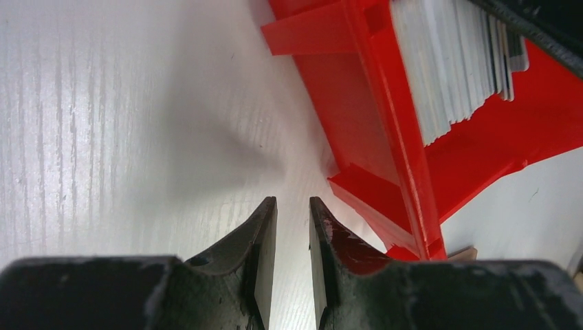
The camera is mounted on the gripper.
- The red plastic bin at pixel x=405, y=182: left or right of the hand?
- right
